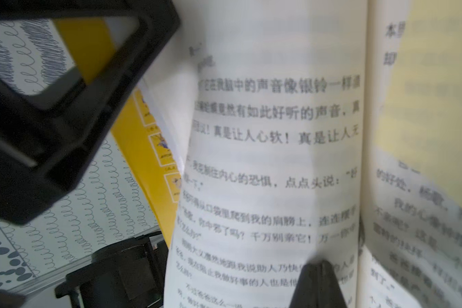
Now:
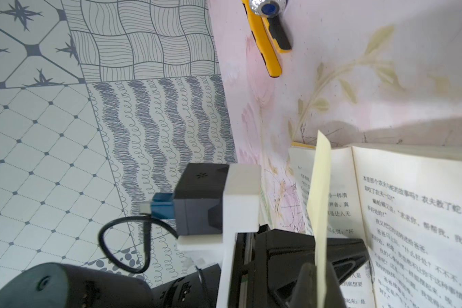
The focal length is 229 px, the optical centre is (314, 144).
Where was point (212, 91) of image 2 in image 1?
out of view
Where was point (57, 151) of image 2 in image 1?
out of view
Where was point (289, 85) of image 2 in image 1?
out of view
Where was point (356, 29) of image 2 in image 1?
out of view
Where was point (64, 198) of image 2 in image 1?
out of view
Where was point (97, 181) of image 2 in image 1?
out of view
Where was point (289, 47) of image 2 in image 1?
out of view
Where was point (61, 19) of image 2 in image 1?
out of view
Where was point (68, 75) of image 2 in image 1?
out of view
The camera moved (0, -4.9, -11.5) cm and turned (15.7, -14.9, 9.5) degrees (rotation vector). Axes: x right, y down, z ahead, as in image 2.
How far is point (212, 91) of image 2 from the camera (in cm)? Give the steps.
In image 1: out of view, so can't triangulate
Estimated depth ≈ 59.9 cm
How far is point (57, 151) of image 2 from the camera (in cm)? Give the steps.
In image 1: out of view, so can't triangulate
Estimated depth ≈ 45.4 cm
